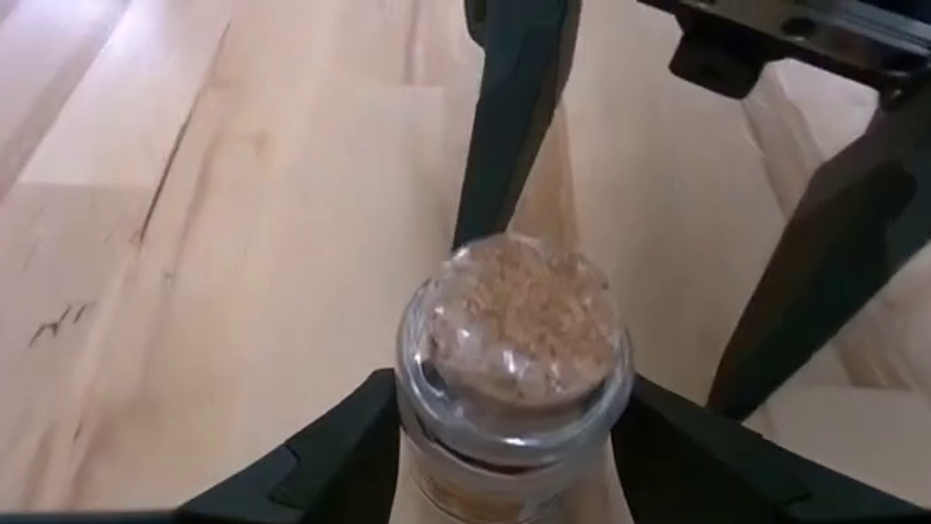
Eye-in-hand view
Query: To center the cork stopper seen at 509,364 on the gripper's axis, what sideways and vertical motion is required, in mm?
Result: left by 3 and up by 20
